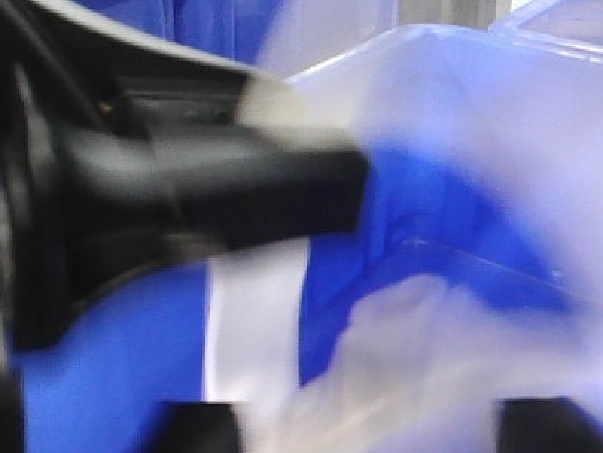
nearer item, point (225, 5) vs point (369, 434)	point (369, 434)
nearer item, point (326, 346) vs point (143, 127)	point (143, 127)
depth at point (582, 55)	16.8 in
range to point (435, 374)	17.0 in
